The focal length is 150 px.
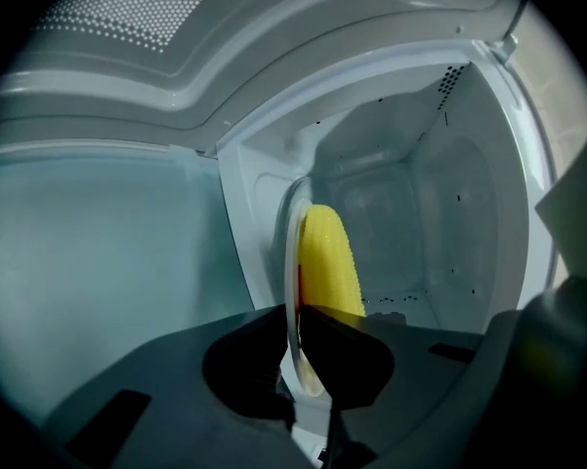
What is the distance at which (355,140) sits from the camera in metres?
0.168

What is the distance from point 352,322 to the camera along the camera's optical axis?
6.9cm

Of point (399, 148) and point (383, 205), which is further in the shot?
point (383, 205)

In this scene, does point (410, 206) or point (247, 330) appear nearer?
point (247, 330)

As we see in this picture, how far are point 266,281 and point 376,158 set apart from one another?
0.260 metres

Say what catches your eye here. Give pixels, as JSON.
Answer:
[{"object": "yellow corn cob", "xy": [329, 257]}, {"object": "white plate", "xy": [292, 282]}]

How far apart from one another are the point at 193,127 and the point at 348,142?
0.584 feet

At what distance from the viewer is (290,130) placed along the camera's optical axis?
0.332 feet

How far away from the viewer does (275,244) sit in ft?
0.383

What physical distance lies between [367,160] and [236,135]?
0.225 meters

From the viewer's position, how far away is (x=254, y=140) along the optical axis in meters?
0.101

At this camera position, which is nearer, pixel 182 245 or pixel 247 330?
pixel 247 330

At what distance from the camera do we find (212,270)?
0.364 ft

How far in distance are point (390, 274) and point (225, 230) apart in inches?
12.17

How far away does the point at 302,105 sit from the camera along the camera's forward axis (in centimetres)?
7.3

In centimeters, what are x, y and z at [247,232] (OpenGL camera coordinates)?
(-3.4, 0.2, -10.7)

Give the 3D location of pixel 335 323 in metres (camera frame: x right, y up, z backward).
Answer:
(0.023, -0.048, -0.071)

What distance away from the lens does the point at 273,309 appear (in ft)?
0.308
